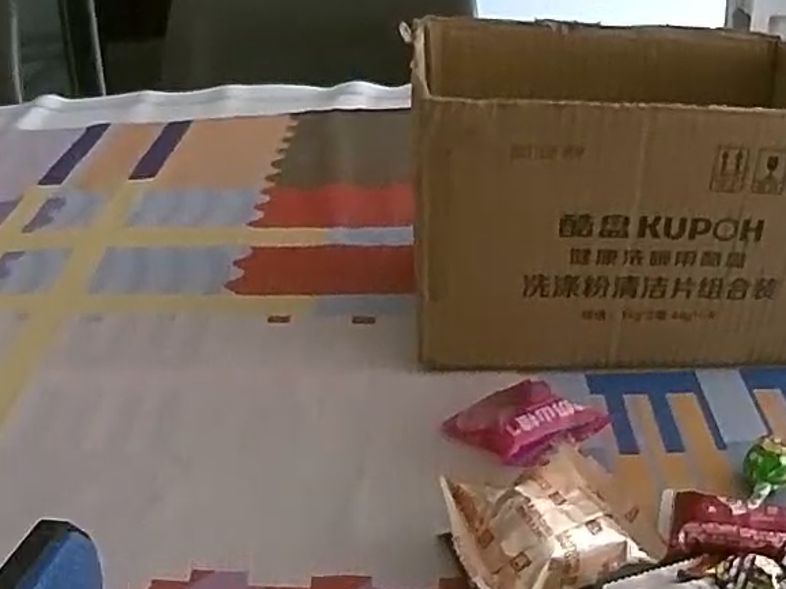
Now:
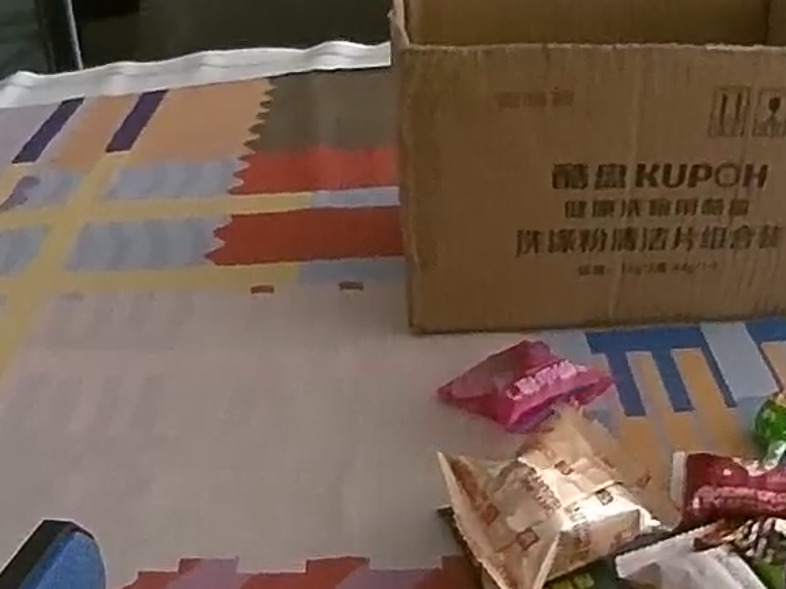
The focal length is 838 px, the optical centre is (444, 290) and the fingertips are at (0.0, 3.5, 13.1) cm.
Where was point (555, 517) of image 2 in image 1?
[547, 544]
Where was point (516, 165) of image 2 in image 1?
[525, 212]
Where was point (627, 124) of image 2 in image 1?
[632, 177]
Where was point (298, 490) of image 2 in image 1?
[306, 509]
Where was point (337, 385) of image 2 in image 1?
[347, 413]
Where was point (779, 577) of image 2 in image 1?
out of view
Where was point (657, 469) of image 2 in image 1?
[646, 505]
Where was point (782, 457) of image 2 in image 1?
[766, 498]
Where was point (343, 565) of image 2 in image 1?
[346, 582]
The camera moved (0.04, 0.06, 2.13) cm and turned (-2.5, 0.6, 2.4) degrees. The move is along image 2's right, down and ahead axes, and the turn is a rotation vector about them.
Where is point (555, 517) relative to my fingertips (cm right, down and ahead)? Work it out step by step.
In image 1: (547, 544)
Lens distortion: too large to triangulate
Estimated depth ≈ 26.6 cm
Right of the camera ≈ 3.6 cm
Down from the camera ≈ 7.5 cm
Offset = (right, down, depth) − fingertips = (3.6, 7.5, 26.6) − (0.0, 3.5, 13.1) = (3.6, 4.0, 13.5) cm
Is that point where the fingertips would close? no
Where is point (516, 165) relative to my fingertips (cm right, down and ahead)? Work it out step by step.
In image 1: (525, 212)
Lens distortion: small
Without the rotation = (525, 212) rotated by (2.5, -0.6, -2.4) degrees = (512, 172)
Disparity in y = 172 − 165 = 7 px, too small to triangulate
Estimated depth ≈ 36.2 cm
Right of the camera = (x − centre x) × depth / focal length = (516 − 444) × 36.2 / 838 = 3.1 cm
Down from the camera = (y − centre y) × depth / focal length = (165 − 290) × 36.2 / 838 = -5.4 cm
Offset = (right, down, depth) − fingertips = (3.1, -5.4, 36.2) − (0.0, 3.5, 13.1) = (3.1, -8.9, 23.1) cm
Is that point where the fingertips would close? no
